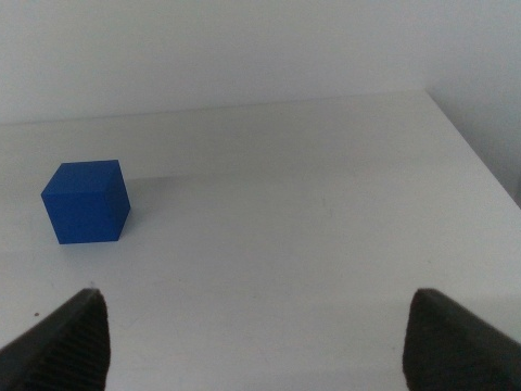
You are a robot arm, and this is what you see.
How should I move, left or right, to get my gripper in line with the blue cube? Answer in JSON. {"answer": "left"}
How far in front of the tool tip does the blue cube sit along the tool axis, ignoring sideways offset, in metres? Answer in JSON. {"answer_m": 0.264}
